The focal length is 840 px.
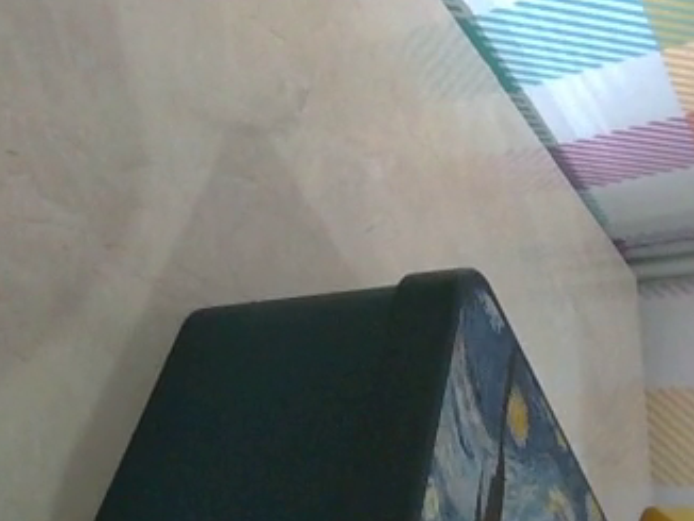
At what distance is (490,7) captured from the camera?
1.551 feet

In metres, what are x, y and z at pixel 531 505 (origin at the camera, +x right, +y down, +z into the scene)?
(0.041, 0.055, 0.194)

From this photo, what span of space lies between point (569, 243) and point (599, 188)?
131 millimetres

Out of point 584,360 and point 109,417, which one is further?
point 584,360

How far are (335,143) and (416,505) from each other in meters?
0.176

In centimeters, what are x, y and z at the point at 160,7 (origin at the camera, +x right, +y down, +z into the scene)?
(-5.0, -6.8, 22.0)

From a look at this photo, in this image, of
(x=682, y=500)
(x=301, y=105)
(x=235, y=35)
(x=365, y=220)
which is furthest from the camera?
(x=682, y=500)

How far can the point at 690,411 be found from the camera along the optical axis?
0.783 metres

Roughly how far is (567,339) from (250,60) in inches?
13.87

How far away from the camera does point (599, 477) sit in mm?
574

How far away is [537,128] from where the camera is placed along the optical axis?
0.601m

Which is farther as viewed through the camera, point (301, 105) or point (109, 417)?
point (301, 105)

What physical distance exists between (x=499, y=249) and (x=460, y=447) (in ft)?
0.964

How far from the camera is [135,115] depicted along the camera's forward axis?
0.204 metres

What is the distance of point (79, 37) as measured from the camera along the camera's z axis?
0.625 ft

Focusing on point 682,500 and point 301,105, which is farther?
point 682,500

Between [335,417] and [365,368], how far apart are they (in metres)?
0.012

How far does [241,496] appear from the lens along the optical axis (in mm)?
162

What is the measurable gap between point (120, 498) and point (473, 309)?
0.086m

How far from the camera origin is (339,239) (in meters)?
0.292

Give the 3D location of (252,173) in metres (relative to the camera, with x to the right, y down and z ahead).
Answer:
(-0.029, -0.026, 0.248)

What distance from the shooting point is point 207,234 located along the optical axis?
0.738ft

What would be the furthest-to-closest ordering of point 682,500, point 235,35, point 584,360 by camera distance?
point 682,500 > point 584,360 > point 235,35
